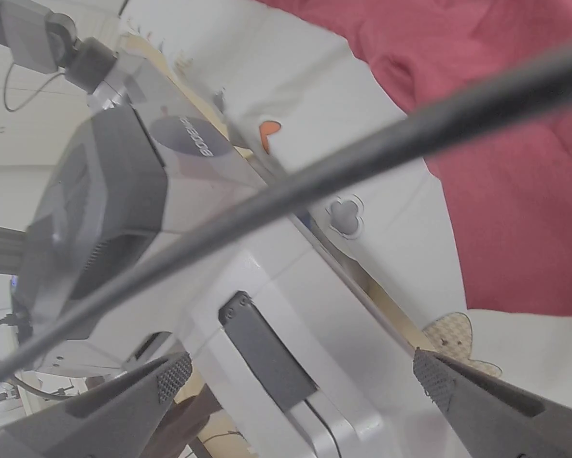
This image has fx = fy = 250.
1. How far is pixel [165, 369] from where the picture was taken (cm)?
7.4
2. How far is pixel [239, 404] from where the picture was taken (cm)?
16.1
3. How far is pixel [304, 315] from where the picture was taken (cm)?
15.6
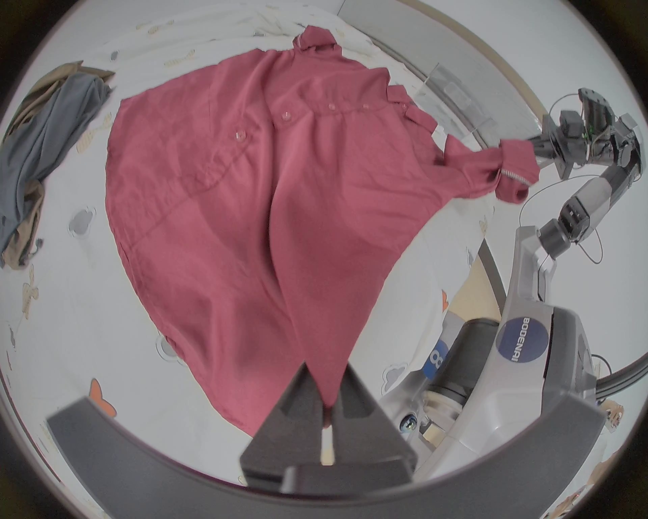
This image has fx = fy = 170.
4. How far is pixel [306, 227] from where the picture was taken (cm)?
15.1
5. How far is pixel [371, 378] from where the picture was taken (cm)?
16.4
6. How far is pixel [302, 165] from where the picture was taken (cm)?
16.0
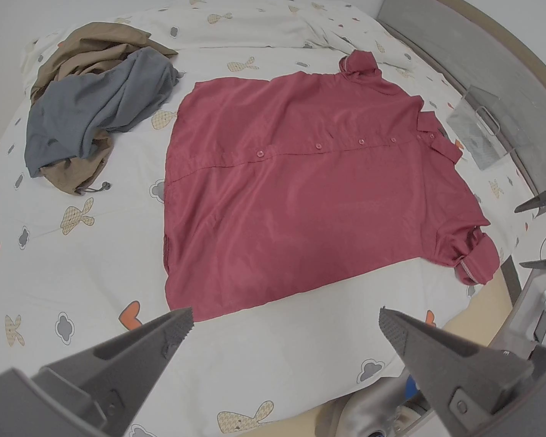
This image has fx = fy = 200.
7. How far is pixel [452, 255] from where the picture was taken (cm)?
26.8
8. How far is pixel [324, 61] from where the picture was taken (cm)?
49.7
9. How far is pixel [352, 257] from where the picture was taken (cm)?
26.8
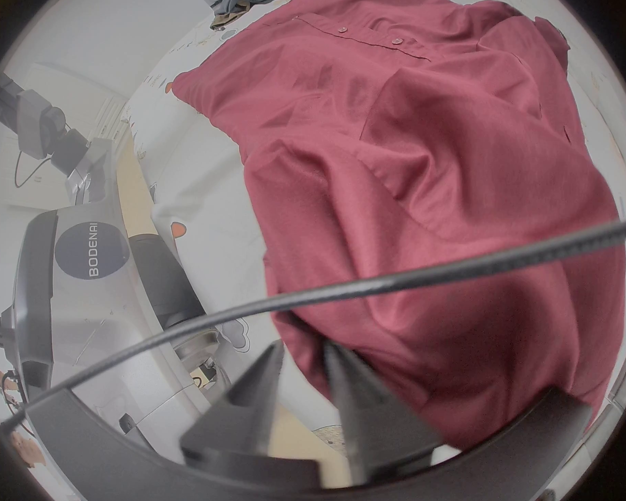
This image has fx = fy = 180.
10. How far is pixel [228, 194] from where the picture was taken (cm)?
15.8
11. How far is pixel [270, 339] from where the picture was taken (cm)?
13.9
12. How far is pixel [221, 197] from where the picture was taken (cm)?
16.1
